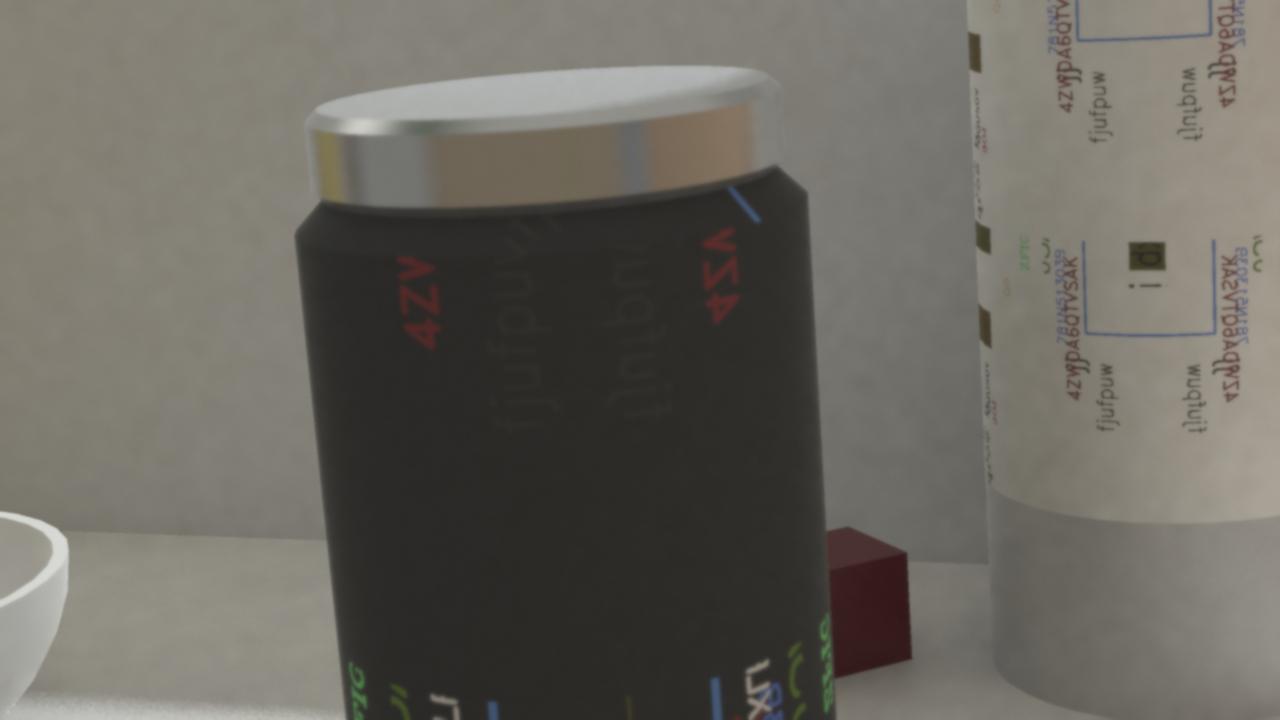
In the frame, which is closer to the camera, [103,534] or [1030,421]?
[1030,421]

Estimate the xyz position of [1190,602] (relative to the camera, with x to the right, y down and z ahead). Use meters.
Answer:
(0.104, 0.046, 0.412)

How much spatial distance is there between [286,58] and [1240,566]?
27.0cm

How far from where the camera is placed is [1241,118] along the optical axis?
1.287 feet

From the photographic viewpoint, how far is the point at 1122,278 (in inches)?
15.83

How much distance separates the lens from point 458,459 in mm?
333

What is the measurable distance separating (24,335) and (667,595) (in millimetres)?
312

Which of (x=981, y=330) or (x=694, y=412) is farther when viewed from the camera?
(x=981, y=330)

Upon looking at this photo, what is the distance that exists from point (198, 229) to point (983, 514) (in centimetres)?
21.5

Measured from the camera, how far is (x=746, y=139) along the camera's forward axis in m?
0.340

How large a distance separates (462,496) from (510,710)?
35mm

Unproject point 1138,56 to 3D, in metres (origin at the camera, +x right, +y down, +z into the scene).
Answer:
(0.089, -0.054, 0.392)

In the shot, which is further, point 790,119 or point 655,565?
point 790,119

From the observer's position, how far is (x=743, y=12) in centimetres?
50.8

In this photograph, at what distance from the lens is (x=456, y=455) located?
1.093ft

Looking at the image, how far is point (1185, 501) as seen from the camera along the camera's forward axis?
16.06 inches

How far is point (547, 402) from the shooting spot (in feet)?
1.077
